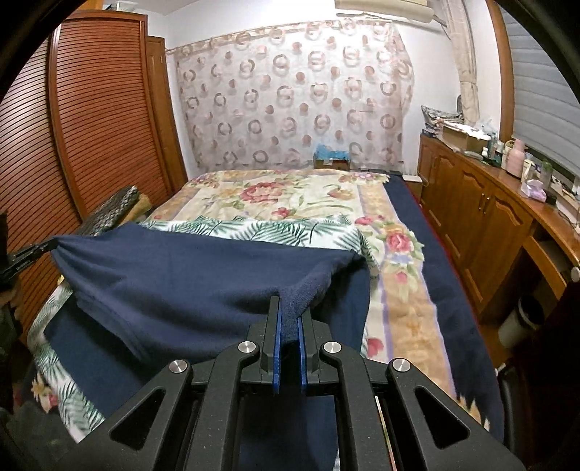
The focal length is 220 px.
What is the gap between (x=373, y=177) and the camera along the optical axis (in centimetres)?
140.6

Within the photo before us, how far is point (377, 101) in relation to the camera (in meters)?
1.619

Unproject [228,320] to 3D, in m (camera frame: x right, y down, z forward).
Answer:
(-0.034, 0.041, 0.119)

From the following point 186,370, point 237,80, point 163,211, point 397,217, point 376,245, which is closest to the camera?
point 186,370

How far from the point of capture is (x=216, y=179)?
1.532m

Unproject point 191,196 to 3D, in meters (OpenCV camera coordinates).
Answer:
(-0.639, -0.329, 1.355)

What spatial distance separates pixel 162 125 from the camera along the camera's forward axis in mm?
1182

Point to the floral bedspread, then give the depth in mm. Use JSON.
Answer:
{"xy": [290, 195], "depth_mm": 1255}

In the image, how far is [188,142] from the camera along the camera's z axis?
84.36 inches

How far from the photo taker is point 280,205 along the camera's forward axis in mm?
1167

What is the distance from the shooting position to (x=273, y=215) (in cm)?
109.5

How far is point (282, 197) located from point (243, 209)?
0.760ft

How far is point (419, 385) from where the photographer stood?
51 mm

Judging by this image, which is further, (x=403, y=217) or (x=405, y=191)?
(x=405, y=191)

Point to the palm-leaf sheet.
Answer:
(275, 229)

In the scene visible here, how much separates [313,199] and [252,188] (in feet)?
1.343

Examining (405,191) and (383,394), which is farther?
(405,191)

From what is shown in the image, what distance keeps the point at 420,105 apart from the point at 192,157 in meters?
2.435

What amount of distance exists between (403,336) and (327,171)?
1.254m
